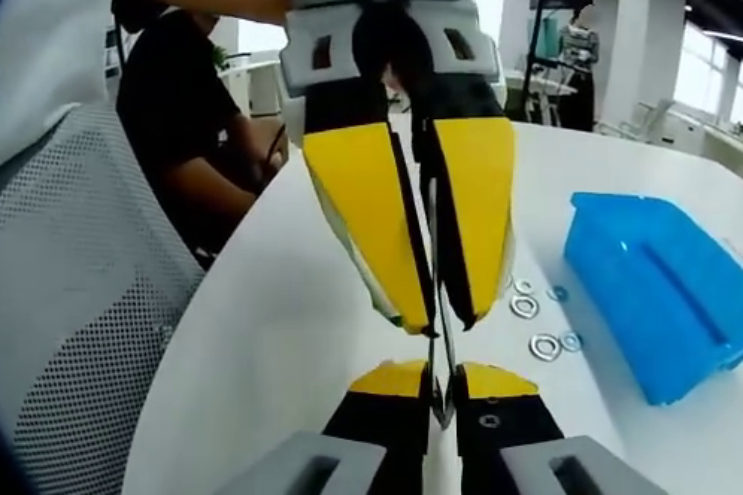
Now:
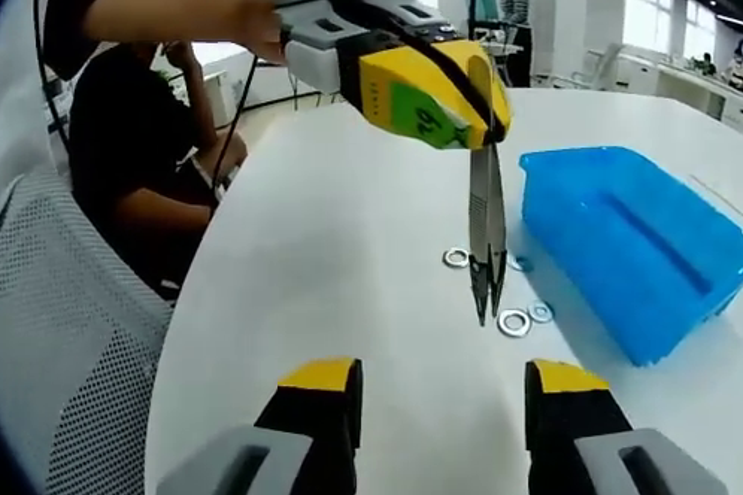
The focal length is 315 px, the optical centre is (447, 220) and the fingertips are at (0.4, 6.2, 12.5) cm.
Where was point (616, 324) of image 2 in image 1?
[638, 362]
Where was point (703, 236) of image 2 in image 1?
[727, 294]
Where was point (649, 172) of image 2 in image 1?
[687, 227]
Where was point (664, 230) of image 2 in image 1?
[693, 283]
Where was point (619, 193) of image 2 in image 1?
[657, 243]
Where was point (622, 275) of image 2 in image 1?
[653, 315]
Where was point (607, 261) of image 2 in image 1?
[641, 301]
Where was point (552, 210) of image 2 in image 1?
[594, 249]
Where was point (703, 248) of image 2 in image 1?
[725, 305]
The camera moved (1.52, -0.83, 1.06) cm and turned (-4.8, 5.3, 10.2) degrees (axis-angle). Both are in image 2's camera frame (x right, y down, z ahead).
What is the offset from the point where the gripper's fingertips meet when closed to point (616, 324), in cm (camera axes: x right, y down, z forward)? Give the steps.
Same point in image 1: (638, 362)
Lens distortion: too large to triangulate
Depth ≈ 15.2 cm
Right of the camera ≈ 9.6 cm
Down from the camera ≈ 5.9 cm
From the fingertips = (right, down, depth) - fingertips = (9.6, 5.9, 15.2) - (0.4, 6.2, 12.5) = (9.2, -0.3, 2.7) cm
Between the fingers? no
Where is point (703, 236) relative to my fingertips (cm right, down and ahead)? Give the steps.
Same point in image 1: (727, 294)
Lens distortion: too large to triangulate
Depth ≈ 18.0 cm
Right of the camera ≈ 19.5 cm
Down from the camera ≈ 1.2 cm
From the fingertips = (right, down, depth) - fingertips = (19.5, 1.2, 18.0) - (0.4, 6.2, 12.5) = (19.1, -5.0, 5.5) cm
Between the fingers? no
